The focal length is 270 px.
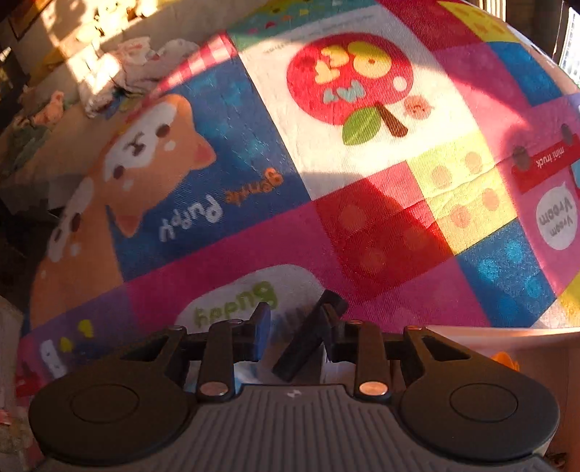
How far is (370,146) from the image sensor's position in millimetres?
224

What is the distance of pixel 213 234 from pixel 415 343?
0.190 meters

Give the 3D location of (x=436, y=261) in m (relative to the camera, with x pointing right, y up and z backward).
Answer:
(0.122, -0.014, -0.209)

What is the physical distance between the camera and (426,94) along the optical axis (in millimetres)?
213

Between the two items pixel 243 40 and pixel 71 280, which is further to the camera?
pixel 243 40

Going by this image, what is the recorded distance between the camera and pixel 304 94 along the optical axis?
0.234 meters

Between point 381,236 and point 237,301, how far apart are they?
13.2cm

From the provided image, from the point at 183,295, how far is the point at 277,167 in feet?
0.457

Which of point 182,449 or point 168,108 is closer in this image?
point 182,449

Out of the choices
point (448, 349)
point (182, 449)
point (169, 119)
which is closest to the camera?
point (182, 449)

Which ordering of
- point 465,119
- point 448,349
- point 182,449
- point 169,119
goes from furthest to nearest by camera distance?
point 169,119
point 465,119
point 448,349
point 182,449

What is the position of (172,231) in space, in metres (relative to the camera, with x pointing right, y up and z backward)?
(-0.109, 0.012, -0.226)

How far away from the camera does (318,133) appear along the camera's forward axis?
231 millimetres

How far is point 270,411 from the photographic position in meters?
0.048

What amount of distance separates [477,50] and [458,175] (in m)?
0.172

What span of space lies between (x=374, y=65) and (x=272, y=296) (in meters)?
0.245

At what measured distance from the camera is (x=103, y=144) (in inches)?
24.24

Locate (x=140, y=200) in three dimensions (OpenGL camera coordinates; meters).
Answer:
(-0.149, 0.043, -0.229)

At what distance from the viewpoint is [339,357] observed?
3.82 inches

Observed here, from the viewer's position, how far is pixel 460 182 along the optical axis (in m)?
0.214

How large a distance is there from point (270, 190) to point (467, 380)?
0.207 meters

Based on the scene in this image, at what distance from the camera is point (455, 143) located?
212mm
